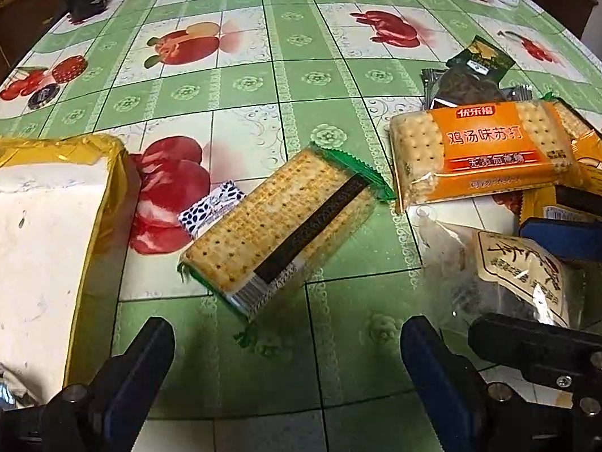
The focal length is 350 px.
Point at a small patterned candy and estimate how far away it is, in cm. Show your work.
Pixel: (213, 207)
Edge pixels: (184, 229), (238, 188)
Size in the image = sqrt((238 - 184)**2 + (229 - 188)**2) = 68 px
Physical size ~ 3.4 cm
Distance = focal length * physical size / size in the image = 350 * 3.4 / 68 = 17.5 cm
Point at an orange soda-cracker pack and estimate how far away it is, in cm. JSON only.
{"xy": [484, 150], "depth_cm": 16.5}
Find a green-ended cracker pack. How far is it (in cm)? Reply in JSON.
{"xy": [280, 228], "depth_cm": 15.6}
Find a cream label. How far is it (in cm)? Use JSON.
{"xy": [524, 274], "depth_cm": 11.6}
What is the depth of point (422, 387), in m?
0.09
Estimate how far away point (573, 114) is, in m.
0.21
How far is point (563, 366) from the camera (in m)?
0.07
